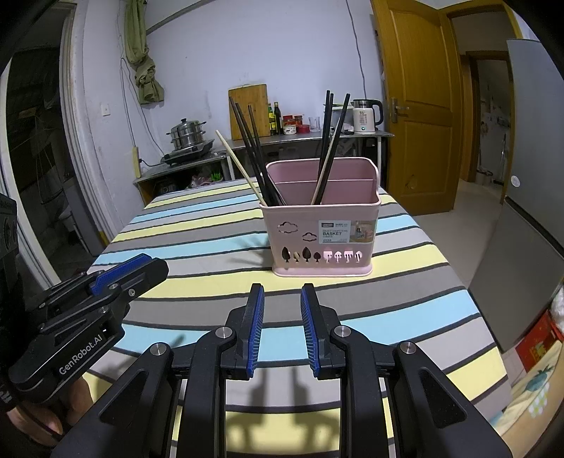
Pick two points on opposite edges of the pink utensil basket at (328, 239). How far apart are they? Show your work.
Physical size: about 14.0 cm
Edges: (263, 218), (377, 216)
Size in pixels = sqrt((377 - 263)^2 + (218 - 216)^2) = 114 px
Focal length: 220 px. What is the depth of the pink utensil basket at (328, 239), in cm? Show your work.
Distance = focal length * physical size / size in pixels = 220 * 14.0 / 114 = 27.0 cm
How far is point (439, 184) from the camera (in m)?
1.519
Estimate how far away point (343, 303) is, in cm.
25.7
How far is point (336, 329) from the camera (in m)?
0.079
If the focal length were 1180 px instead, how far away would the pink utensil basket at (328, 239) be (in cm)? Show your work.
Distance = focal length * physical size / size in pixels = 1180 * 14.0 / 114 = 144.9 cm
